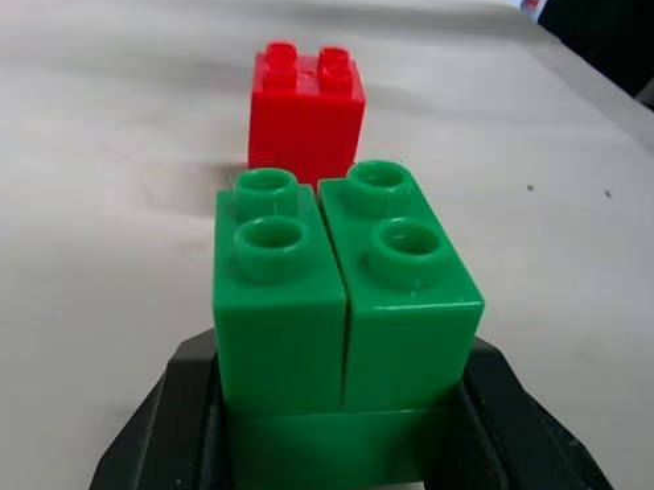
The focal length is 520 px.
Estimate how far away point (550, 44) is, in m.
0.338
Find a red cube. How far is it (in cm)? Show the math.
Pixel: (307, 105)
Edges: (251, 110), (361, 119)
Span in pixels = √((361 − 251)² + (119 − 110)²) = 110 px
True span ≈ 3.2 cm
Depth = focal length × true span ÷ span in pixels = 520 × 3.2 ÷ 110 = 15.1 cm
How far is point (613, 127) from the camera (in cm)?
24.5
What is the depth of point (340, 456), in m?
0.079
